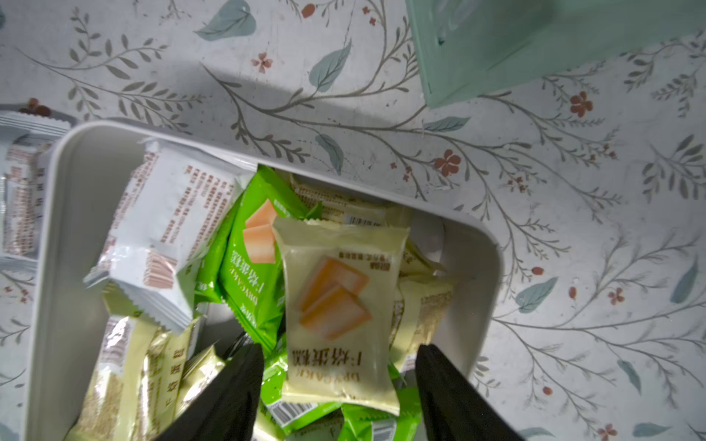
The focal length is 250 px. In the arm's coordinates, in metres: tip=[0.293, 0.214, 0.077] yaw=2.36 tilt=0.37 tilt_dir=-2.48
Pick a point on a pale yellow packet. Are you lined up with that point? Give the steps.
Pale yellow packet: at (339, 305)
Going straight down, the gripper lands at: (343, 353)
Gap right in the image ≈ -0.002 m
Gap up in the image ≈ 0.019 m
Image right, in the arm's axes = (cos(yaw), sin(yaw)) = (cos(2.36), sin(2.36)) = (-0.710, 0.704)
Image up, in the arm's axes = (-sin(yaw), cos(yaw)) = (-0.704, -0.710)
Move = gap right × image right + gap up × image up = -0.002 × (-0.710, 0.704) + 0.019 × (-0.704, -0.710) = (-0.012, -0.015) m
New position = tip + move = (0.293, 0.214) + (-0.012, -0.015) = (0.281, 0.199) m
Length of the move = √((-0.012)² + (-0.015)²) = 0.019 m
Lined up (within 0.02 m)? 0.019 < 0.02, so yes
